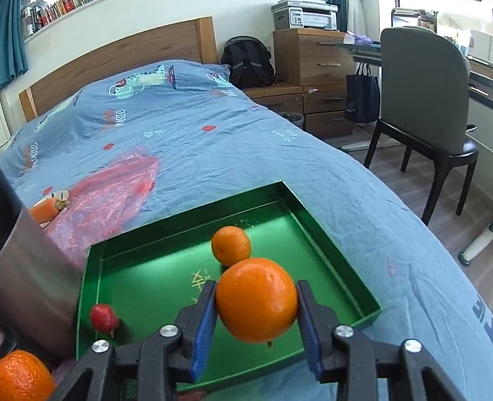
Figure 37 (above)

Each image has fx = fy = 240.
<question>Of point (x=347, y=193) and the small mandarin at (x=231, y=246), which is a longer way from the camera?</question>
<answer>Probably point (x=347, y=193).</answer>
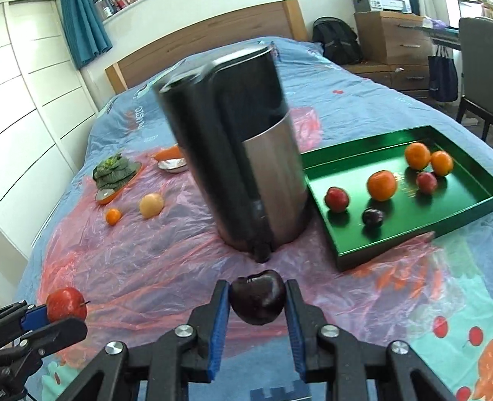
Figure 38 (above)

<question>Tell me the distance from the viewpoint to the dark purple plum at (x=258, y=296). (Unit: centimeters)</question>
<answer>10.2 centimetres, roughly.</answer>
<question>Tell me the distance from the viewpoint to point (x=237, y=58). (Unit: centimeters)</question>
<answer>About 17.1 centimetres from the camera.</answer>
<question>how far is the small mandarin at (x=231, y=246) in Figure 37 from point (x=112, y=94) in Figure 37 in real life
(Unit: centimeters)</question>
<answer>They're about 117.8 centimetres apart.</answer>
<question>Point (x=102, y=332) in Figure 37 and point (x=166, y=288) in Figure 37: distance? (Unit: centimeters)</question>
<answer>The distance is about 9.5 centimetres.</answer>
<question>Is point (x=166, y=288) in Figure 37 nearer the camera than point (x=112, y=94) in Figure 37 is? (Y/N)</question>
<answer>Y</answer>
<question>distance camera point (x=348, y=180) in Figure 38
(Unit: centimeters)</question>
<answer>That's 35.1 centimetres.</answer>
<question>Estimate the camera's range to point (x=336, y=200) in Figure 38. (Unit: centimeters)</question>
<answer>Depth: 29.2 centimetres.</answer>
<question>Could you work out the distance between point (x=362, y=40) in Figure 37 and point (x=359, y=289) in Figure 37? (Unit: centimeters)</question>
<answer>Somewhere around 137.7 centimetres.</answer>
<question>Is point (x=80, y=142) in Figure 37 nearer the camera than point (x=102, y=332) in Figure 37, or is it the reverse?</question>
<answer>Closer: point (x=102, y=332) in Figure 37</answer>
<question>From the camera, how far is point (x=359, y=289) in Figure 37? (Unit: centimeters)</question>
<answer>Its depth is about 19.4 centimetres.</answer>
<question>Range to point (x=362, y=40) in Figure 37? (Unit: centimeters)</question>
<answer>Estimated at 98.4 centimetres.</answer>
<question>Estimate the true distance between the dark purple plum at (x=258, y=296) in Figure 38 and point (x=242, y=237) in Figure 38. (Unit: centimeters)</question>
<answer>Best guess: 10.3 centimetres.</answer>
